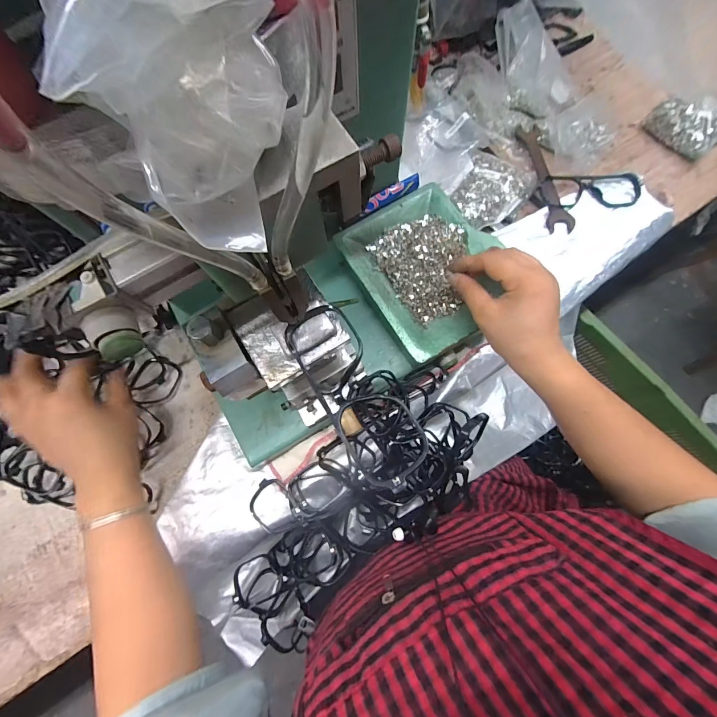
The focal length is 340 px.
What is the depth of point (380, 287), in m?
0.40
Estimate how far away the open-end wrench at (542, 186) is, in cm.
55.3
